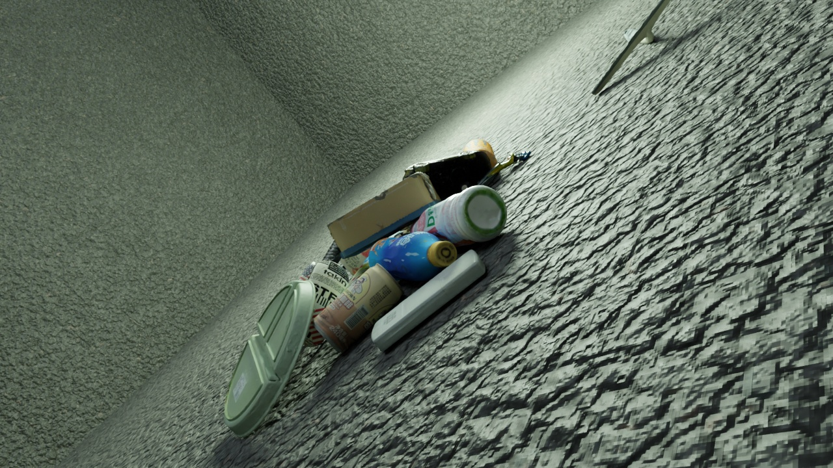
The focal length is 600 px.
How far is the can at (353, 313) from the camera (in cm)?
78.0
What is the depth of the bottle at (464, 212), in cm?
79.1
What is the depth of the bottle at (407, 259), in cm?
78.7
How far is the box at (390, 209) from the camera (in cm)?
91.0
